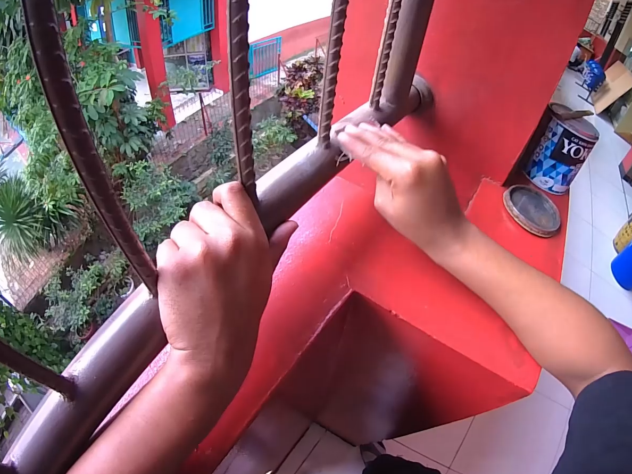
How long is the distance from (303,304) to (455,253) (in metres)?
0.153

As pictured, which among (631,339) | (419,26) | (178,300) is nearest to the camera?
(178,300)

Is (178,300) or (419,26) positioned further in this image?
(419,26)

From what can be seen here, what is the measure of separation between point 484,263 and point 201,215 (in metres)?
0.245

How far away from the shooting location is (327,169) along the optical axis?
30.3 centimetres

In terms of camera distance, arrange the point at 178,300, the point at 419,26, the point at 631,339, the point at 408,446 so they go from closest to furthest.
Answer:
the point at 178,300 → the point at 419,26 → the point at 408,446 → the point at 631,339

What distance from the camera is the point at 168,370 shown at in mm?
187

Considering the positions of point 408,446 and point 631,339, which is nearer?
point 408,446

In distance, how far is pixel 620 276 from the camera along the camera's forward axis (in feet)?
5.658

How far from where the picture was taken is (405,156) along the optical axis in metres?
0.274

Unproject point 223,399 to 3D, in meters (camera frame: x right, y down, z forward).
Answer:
(-0.065, 0.108, 0.195)

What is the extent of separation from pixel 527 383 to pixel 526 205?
10.83 inches

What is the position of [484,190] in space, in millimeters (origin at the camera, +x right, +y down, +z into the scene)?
(250, -72, 441)

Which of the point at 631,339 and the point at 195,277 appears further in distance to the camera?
the point at 631,339

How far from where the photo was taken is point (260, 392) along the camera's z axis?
0.258 metres

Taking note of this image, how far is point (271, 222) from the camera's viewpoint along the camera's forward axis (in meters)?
0.265

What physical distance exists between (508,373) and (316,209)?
0.284 m

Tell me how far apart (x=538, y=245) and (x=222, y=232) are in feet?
1.325

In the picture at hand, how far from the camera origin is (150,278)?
19.0cm

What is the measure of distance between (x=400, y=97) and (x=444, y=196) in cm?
17.3

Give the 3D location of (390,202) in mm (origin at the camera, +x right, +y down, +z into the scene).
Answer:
(68, -32, 294)

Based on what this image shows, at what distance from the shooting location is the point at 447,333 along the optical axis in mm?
296

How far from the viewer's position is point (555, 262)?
0.354 metres
